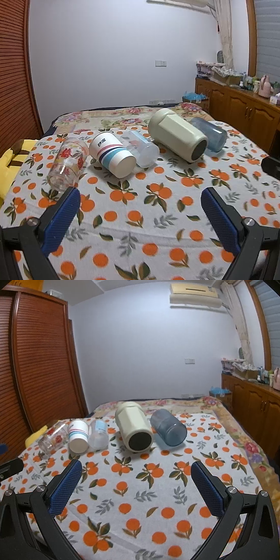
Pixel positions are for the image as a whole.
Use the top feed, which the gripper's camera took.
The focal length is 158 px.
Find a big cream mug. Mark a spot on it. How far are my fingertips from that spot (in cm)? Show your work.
Where the fingertips would meet: pixel (140, 185), depth ≈ 13.1 cm
Big cream mug: pixel (177, 135), depth ≈ 33.1 cm
Forward = object depth - fingertip depth = 33.1 - 13.1 = 20.0 cm
Right of the fingertips ≈ 7.9 cm
Down from the fingertips ≈ -5.6 cm
Total distance = sqrt(forward^2 + right^2 + down^2) = sqrt(20.0^2 + 7.9^2 + (-5.6)^2) = 22.2 cm
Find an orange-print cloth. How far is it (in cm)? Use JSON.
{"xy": [132, 220], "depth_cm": 21.9}
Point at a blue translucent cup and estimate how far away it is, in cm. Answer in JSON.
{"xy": [213, 134], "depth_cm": 36.0}
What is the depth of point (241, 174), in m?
0.302
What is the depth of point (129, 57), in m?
1.899
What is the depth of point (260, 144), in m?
1.224
